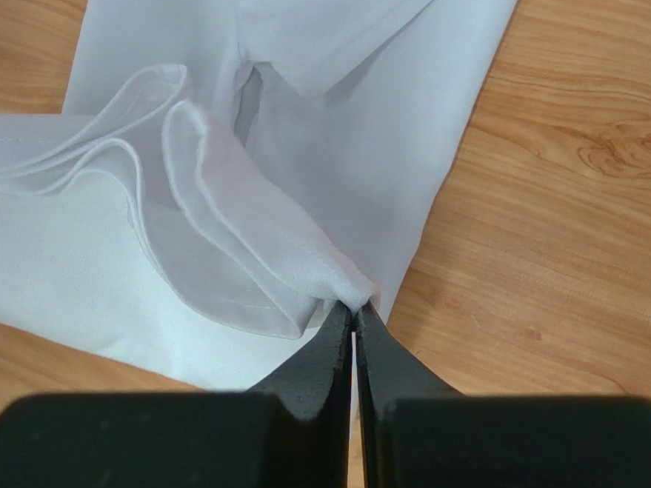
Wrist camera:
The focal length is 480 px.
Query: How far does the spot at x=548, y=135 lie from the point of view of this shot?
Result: Approx. 23.7 cm
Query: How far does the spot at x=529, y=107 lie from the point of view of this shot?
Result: Approx. 23.7 cm
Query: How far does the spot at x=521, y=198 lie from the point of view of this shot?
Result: Approx. 24.3 cm
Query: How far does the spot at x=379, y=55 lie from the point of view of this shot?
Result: Approx. 25.1 cm
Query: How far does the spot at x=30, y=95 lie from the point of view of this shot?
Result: Approx. 29.7 cm
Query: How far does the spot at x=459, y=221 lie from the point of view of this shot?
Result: Approx. 25.1 cm
